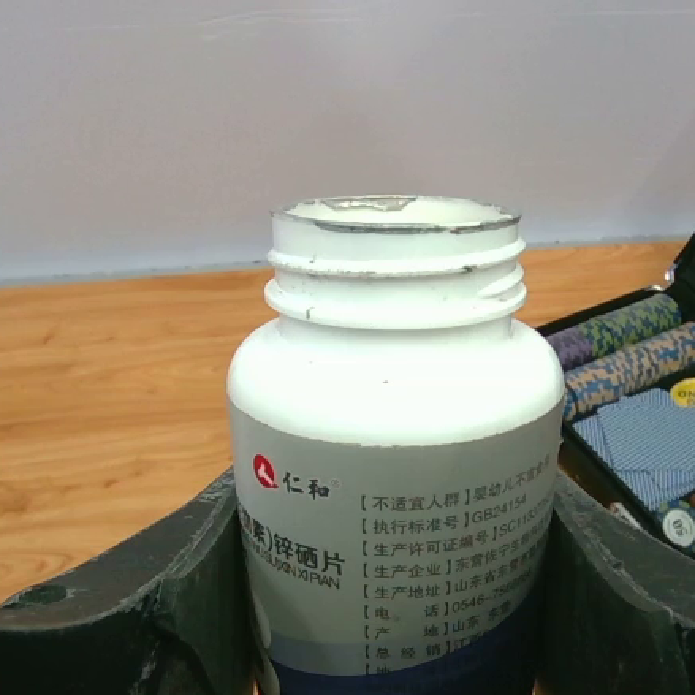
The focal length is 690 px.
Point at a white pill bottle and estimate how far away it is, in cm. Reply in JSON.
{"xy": [396, 383], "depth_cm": 8.2}
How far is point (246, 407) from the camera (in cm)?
9.0
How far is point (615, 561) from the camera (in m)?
0.09
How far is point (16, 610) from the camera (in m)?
0.07
